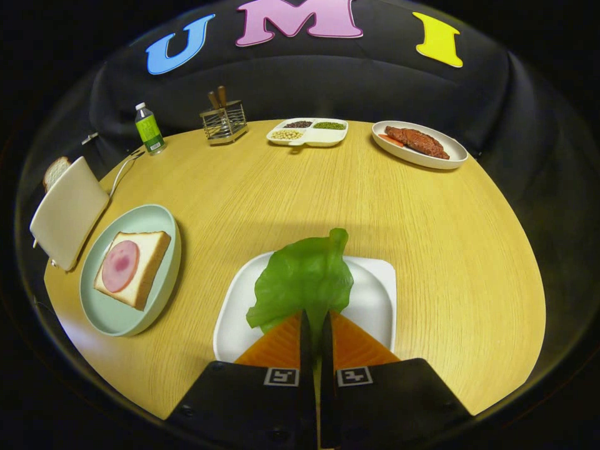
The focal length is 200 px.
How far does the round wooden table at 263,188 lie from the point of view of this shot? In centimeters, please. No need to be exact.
29cm

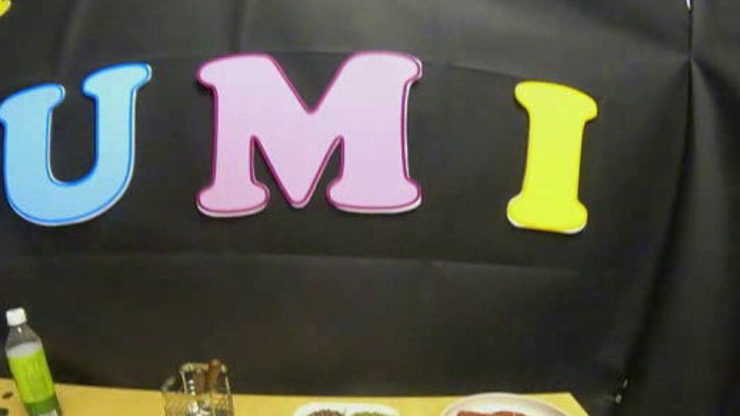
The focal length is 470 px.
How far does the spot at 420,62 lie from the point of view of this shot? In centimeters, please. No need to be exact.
79cm

